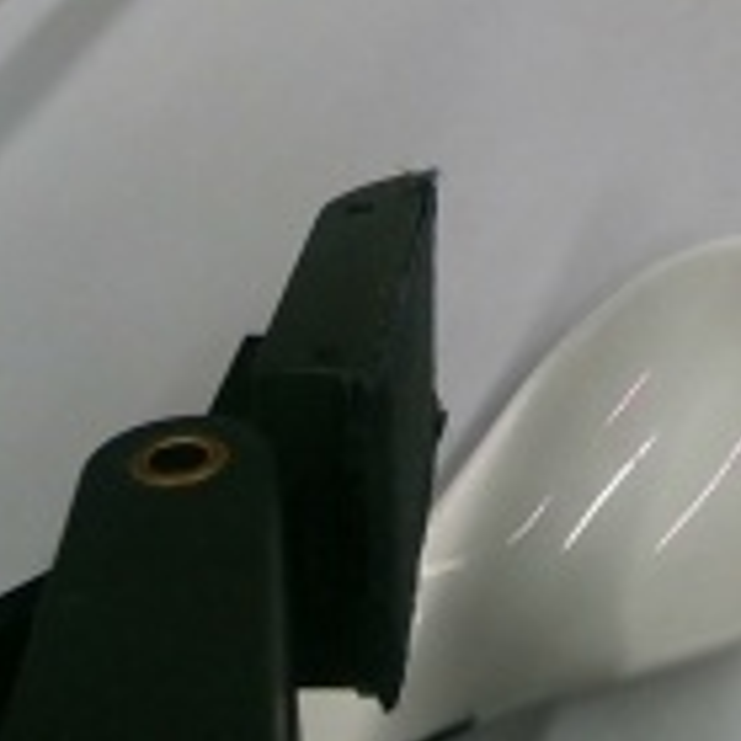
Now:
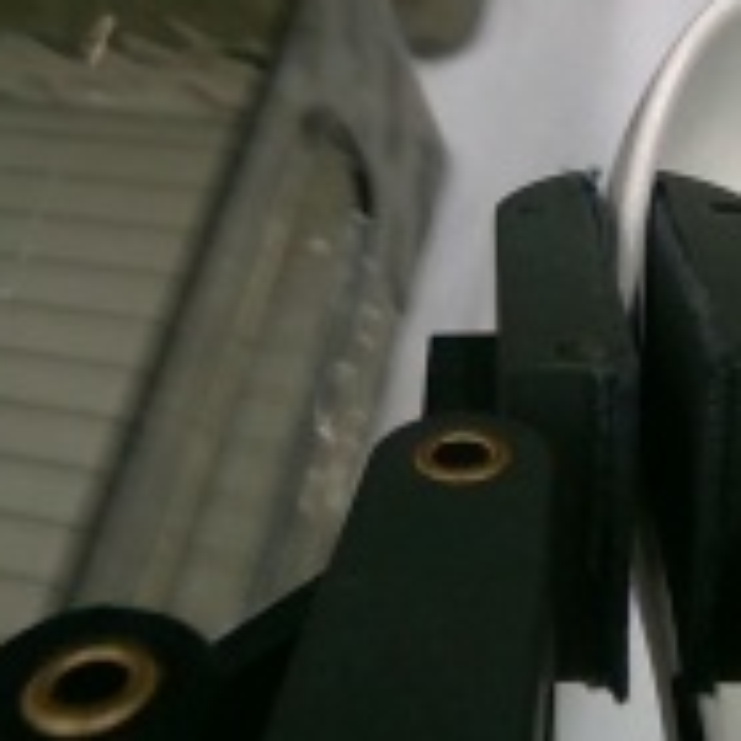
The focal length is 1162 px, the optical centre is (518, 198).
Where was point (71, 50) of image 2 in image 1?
out of view
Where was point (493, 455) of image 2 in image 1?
on the gripper
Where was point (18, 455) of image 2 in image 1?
out of view
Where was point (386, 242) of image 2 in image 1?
out of view
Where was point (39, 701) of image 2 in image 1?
on the gripper
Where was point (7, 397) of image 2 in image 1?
out of view
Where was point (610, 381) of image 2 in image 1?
on the gripper
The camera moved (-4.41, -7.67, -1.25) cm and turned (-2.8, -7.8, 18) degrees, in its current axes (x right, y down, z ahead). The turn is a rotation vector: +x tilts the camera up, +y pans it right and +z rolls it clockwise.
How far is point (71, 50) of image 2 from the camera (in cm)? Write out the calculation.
Match in image 1: out of view, so can't triangulate
Depth ≈ 24.9 cm
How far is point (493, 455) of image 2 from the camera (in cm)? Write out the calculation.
Match in image 1: it moves with the camera, so can't triangulate
Depth ≈ 7.1 cm
